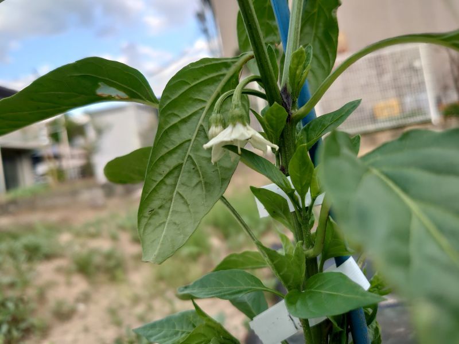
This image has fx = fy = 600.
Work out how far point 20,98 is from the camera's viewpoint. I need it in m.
approx. 0.24 m
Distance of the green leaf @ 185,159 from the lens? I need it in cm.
approx. 24 cm
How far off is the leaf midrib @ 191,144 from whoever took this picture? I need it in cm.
approx. 24 cm
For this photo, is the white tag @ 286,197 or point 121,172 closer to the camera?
the white tag @ 286,197
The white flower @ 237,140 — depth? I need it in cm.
approx. 22 cm
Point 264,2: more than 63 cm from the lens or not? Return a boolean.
false
